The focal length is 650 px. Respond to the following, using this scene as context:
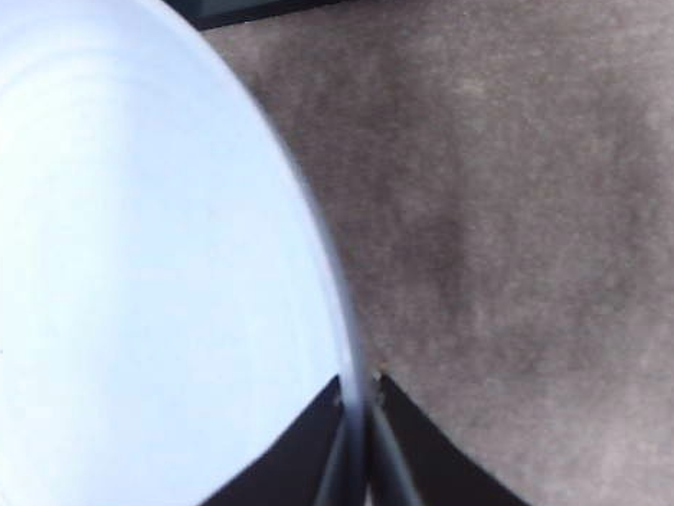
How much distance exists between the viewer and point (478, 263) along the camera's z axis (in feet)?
0.715

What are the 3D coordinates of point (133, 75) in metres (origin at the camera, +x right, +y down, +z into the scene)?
(-0.050, -0.043, 0.162)

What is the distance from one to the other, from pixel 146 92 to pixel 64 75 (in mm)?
29

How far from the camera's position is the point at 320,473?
0.292ft

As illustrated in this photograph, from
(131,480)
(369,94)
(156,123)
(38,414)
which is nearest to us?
(156,123)

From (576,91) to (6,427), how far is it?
0.211 meters

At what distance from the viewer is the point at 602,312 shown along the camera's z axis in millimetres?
193

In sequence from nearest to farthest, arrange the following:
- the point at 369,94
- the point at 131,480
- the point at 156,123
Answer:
the point at 156,123
the point at 131,480
the point at 369,94

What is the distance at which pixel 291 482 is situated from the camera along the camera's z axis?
8.7 cm

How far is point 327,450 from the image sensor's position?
3.77 inches

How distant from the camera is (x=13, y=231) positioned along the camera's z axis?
0.654 feet

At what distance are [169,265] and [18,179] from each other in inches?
2.41

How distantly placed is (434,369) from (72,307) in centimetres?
11.7

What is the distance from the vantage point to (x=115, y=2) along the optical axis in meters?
0.155

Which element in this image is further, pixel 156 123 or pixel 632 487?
pixel 632 487

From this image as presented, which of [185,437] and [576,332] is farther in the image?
[576,332]

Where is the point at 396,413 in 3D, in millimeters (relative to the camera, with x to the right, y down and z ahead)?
(10, 27, 109)

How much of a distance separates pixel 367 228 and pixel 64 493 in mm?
133

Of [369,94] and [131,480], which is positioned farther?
[369,94]

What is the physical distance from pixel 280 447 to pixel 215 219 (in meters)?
0.073

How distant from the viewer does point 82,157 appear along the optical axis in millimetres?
179

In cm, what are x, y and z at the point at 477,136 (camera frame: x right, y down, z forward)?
(4.9, -4.0, 22.4)

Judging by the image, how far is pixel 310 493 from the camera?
0.084 metres
